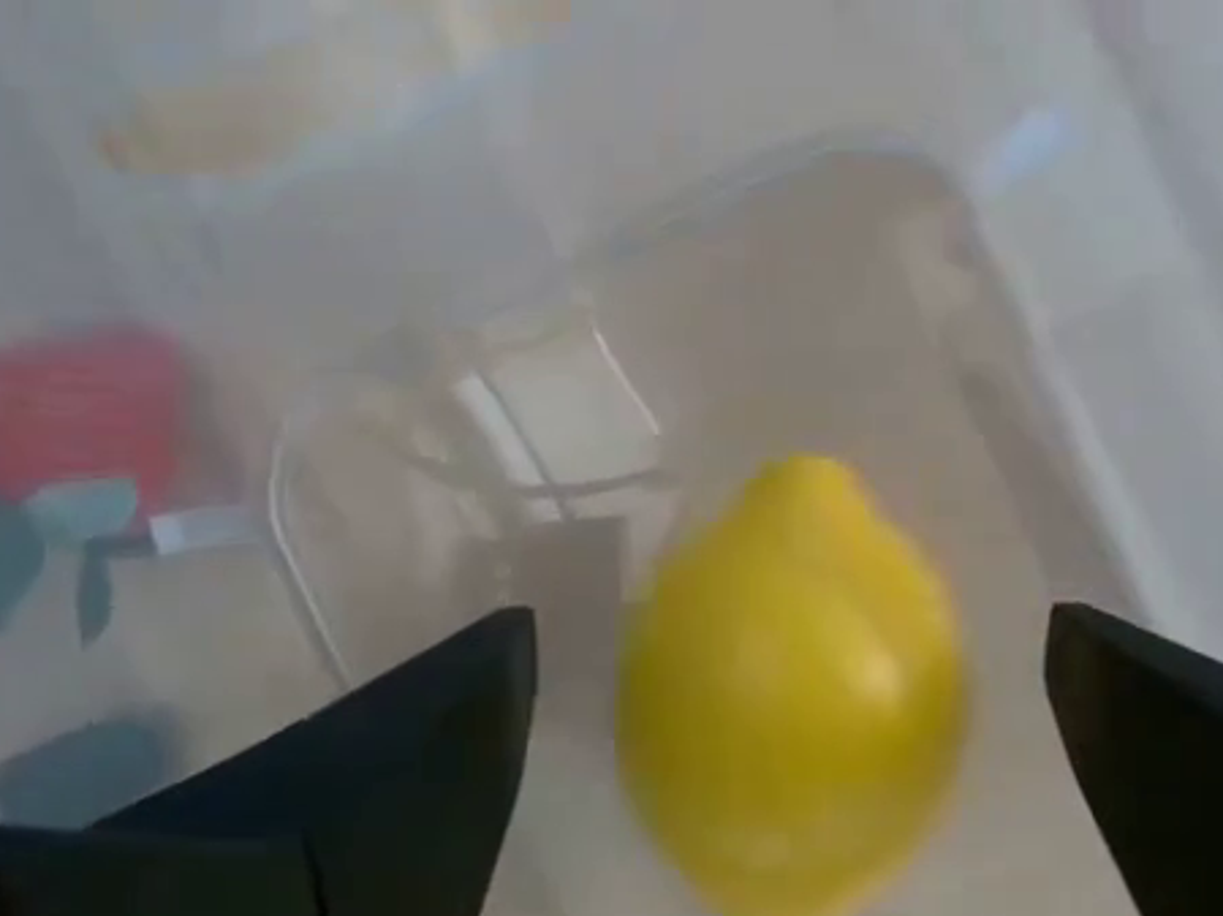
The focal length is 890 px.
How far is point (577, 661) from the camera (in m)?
0.14
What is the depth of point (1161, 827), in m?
0.08
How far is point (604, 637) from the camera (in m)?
0.14
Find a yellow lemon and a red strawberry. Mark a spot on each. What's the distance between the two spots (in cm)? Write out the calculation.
Yellow lemon: at (794, 678), depth ≈ 10.8 cm
Red strawberry: at (39, 411), depth ≈ 13.8 cm
Offset across the image ≈ 12.2 cm
Depth offset = 13.8 − 10.8 = 3.0 cm
Total distance = √(offset across the image² + depth offset²) = √(12.2² + 3.0²) = 12.6 cm
